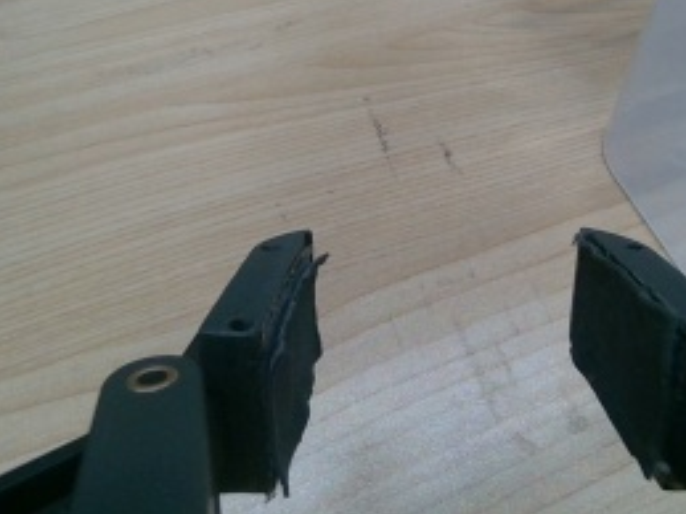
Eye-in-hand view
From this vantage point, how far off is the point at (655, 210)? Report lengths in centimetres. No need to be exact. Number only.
18
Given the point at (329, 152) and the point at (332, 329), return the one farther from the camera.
point at (329, 152)
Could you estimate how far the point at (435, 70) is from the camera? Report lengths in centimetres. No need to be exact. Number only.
23
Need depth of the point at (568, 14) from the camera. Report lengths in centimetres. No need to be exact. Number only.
24
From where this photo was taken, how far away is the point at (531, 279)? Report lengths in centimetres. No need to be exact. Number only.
18
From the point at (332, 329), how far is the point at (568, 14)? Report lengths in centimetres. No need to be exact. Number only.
17
